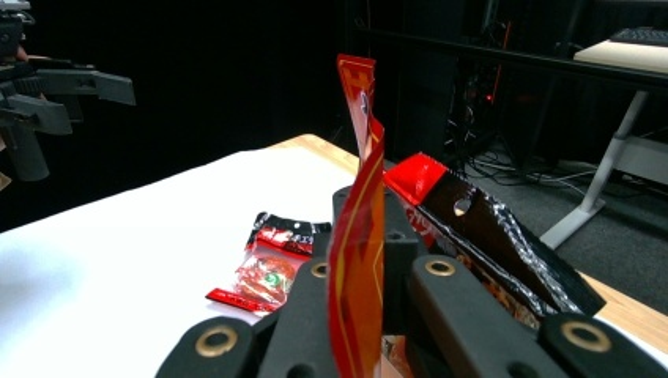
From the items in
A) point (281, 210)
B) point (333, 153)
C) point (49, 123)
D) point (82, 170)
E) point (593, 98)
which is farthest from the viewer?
point (593, 98)

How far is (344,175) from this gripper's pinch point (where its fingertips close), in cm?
50.4

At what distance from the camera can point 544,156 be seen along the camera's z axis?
1.91 m

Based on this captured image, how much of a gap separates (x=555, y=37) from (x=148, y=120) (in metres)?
1.59

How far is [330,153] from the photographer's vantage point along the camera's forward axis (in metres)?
0.71

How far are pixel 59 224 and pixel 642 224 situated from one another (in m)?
2.01

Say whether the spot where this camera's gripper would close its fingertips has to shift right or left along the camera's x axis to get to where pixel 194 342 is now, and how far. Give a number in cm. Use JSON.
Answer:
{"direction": "left", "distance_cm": 3.1}

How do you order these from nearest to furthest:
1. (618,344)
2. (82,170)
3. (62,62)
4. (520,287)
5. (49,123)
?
(618,344), (520,287), (49,123), (62,62), (82,170)

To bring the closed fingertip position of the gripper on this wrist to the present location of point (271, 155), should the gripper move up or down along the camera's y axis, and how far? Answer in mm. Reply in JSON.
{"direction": "up", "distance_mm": 79}

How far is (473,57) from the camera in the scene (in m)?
1.08

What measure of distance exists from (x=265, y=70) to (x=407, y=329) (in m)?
1.49

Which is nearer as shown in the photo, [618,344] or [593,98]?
[618,344]

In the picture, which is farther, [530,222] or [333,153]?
[530,222]

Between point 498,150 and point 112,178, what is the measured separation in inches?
78.67

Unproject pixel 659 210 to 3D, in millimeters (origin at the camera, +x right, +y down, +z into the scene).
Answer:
(1501, 92, 1561)

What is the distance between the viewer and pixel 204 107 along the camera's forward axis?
132.9cm

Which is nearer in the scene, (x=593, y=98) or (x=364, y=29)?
(x=364, y=29)

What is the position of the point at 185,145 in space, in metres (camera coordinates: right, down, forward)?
(-0.575, -0.174, 1.329)

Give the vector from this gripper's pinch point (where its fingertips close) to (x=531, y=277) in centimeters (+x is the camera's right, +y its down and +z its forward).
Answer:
(7.7, 3.0, 3.4)

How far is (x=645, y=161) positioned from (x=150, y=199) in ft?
5.56

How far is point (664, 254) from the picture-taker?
4.362 feet

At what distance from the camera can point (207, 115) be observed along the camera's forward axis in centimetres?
134.9

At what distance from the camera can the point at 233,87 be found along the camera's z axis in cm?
138.0

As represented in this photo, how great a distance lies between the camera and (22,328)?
36.4cm

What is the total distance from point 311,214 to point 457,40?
3.996 ft

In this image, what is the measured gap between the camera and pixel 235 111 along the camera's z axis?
1.42 meters

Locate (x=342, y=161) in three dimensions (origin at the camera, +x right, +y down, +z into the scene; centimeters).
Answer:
(2.0, -5.7, 68.0)
